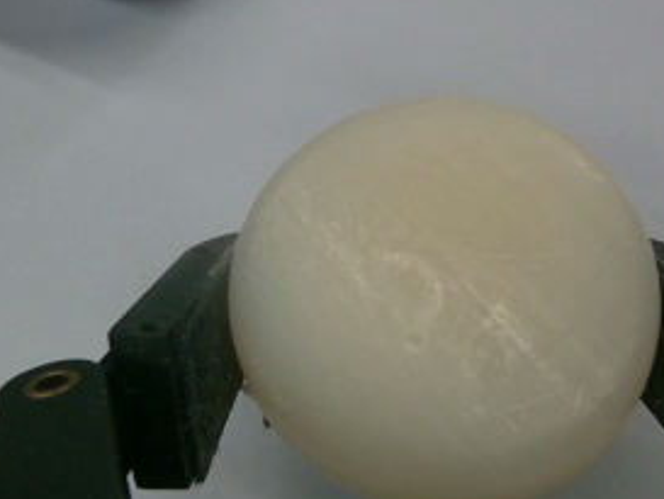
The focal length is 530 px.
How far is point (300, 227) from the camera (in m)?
0.08
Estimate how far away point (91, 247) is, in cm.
14.9
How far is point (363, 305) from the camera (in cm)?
7.0
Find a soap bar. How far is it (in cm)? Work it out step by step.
Pixel: (443, 273)
Opposite edges: (232, 307), (657, 307)
Size in the image = 657 - 232 = 425 px
Actual size ≈ 6.1 cm
Distance = focal length * actual size / size in the image = 530 * 6.1 / 425 = 7.6 cm
